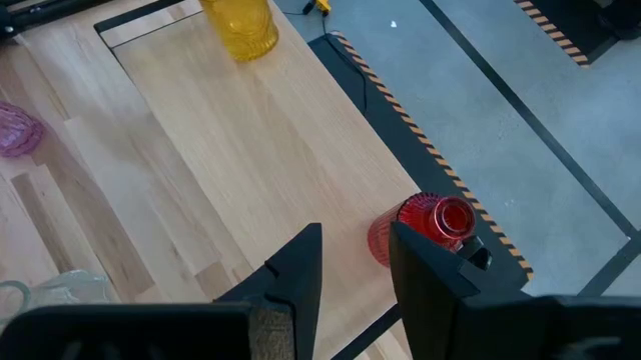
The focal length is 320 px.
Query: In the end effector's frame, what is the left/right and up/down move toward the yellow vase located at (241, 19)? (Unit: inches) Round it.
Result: Left by 4in and up by 4in.
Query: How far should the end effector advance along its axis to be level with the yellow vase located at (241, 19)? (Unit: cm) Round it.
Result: 27cm.
